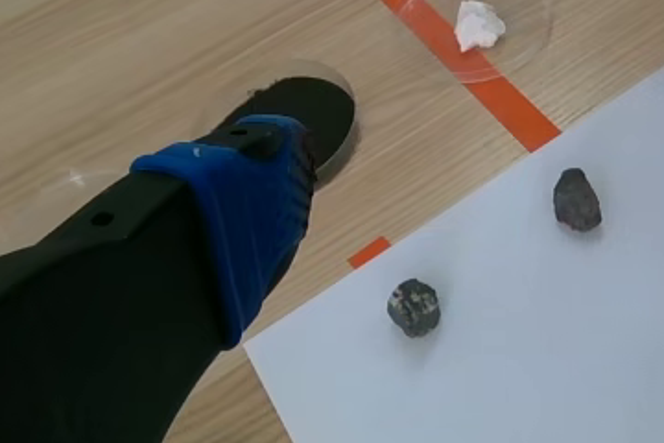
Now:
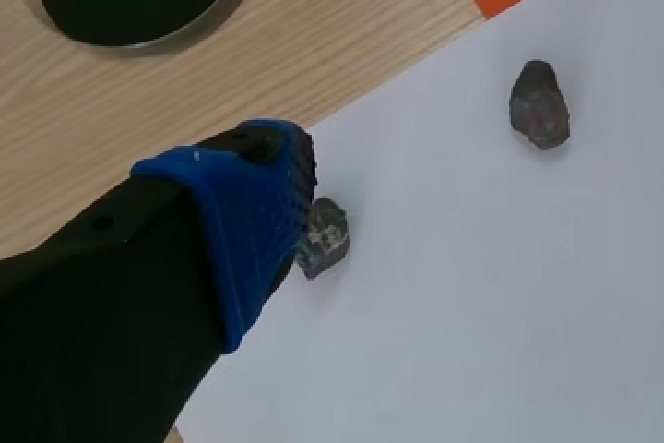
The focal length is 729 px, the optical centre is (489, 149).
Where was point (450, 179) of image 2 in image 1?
[515, 263]
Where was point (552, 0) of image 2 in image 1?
[578, 134]
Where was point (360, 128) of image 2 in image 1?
[443, 234]
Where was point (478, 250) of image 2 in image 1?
[542, 311]
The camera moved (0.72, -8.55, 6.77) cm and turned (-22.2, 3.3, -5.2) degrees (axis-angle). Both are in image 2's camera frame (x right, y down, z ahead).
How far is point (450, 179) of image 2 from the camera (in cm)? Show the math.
In image 1: (515, 263)
Lens distortion: small
Without the rotation = (515, 263) rotated by (22.2, -3.3, 5.2) degrees = (475, -23)
Parallax in y = -23 − 179 = -202 px
Pixels from centre = -23 − 149 = -172 px
Depth = (focal length × move down − pixels from centre × move ahead) ÷ parallax = (729 × (-8.55) − (-172) × 6.77) ÷ (-202) = (-6232.95 − (-1164.44)) ÷ (-202) = -5068.51 ÷ (-202) = 25.1 cm
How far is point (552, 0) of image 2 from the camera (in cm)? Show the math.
In image 1: (578, 134)
Lens distortion: small
Without the rotation = (578, 134) rotated by (22.2, -3.3, 5.2) degrees = (556, -158)
Parallax in y = -158 − 0 = -158 px
Pixels from centre = -158 − 149 = -307 px
Depth = (focal length × move down − pixels from centre × move ahead) ÷ parallax = (729 × (-8.55) − (-307) × 6.77) ÷ (-158) = (-6232.95 − (-2078.39)) ÷ (-158) = -4154.56 ÷ (-158) = 26.3 cm
